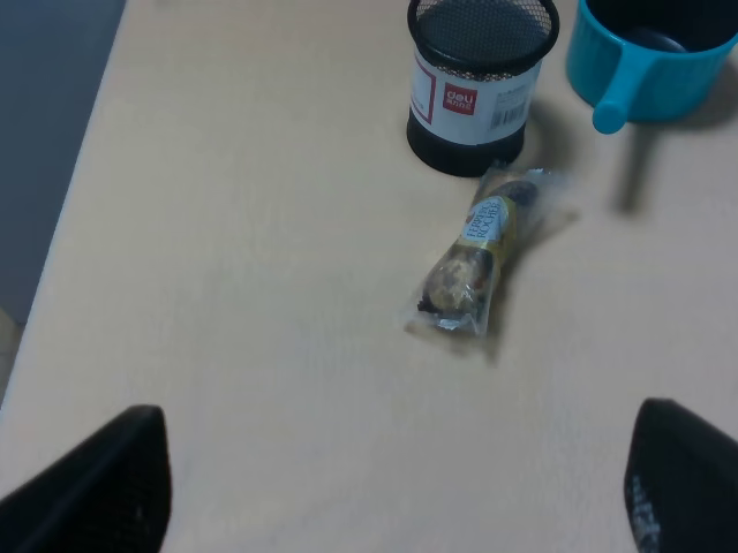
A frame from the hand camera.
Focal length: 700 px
sideways offset the wrapped chocolate packet at x=474, y=265 vs gripper
(in millimeters) -> right by 54mm
Would moving the gripper 470mm in its pointing direction leave it still before the wrapped chocolate packet at x=474, y=265? -> no
